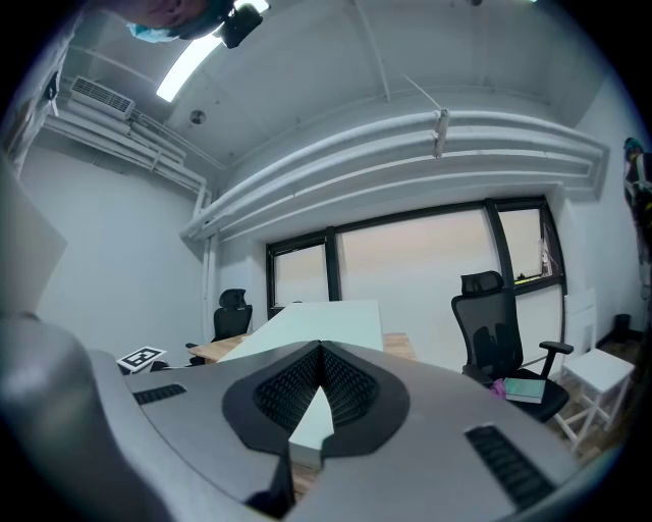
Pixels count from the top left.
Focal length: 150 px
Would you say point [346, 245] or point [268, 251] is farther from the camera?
point [268, 251]
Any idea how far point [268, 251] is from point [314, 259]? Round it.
0.6 m
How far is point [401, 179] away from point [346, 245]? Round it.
0.8 m
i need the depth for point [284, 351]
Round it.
0.1 m
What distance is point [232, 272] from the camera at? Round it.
1.8 m
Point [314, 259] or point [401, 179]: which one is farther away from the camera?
point [314, 259]
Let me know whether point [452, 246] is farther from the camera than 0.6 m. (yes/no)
yes
